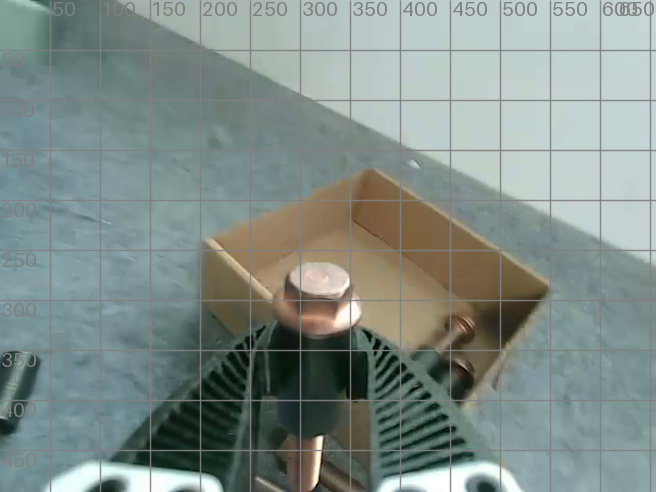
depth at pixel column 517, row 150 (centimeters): 43.1
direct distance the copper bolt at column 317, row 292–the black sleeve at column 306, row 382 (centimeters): 2.6
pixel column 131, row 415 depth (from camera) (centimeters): 22.0
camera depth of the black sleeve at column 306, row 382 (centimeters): 11.4
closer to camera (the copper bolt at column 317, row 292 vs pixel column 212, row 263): copper bolt at column 317, row 292
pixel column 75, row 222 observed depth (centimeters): 30.7
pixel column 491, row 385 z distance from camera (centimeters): 27.9
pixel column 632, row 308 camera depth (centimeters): 36.5
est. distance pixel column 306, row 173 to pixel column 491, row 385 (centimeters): 23.6
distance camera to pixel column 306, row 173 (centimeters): 41.5
